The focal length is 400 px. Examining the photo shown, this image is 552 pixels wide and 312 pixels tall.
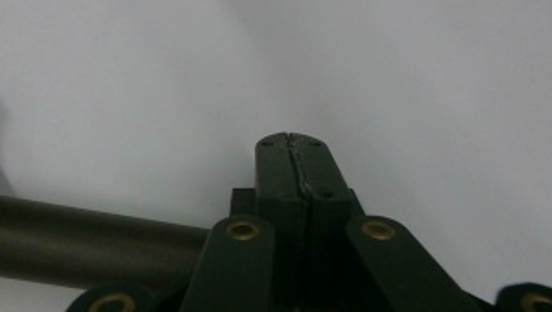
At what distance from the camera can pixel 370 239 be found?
0.225 feet

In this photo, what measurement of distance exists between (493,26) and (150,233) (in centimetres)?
14.2

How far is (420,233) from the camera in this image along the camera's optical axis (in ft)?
0.41

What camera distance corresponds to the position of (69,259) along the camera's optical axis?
0.08m

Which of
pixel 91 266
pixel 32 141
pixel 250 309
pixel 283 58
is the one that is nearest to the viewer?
pixel 250 309

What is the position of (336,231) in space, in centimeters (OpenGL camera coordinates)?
(1.1, -1.4, -7.5)

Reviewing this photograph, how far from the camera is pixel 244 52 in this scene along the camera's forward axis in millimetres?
129

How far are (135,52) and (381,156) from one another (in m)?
0.08

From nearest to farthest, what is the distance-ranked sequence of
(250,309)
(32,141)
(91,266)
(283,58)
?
(250,309)
(91,266)
(32,141)
(283,58)

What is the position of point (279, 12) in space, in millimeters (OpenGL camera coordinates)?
(1, 49, -136)

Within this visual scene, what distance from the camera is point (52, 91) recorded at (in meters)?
0.12

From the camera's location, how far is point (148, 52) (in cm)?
12.3

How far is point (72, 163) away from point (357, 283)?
85 mm

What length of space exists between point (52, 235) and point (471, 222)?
0.385ft

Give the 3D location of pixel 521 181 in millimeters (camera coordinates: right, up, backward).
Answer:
(81, -8, -136)

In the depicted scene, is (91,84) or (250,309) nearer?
(250,309)

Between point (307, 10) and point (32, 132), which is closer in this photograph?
point (32, 132)

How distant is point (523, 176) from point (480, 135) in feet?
0.06

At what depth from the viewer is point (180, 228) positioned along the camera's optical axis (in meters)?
0.09

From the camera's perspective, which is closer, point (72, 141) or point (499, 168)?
point (72, 141)

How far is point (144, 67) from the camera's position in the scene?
0.12 metres

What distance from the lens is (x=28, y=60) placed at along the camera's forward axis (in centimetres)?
11.5
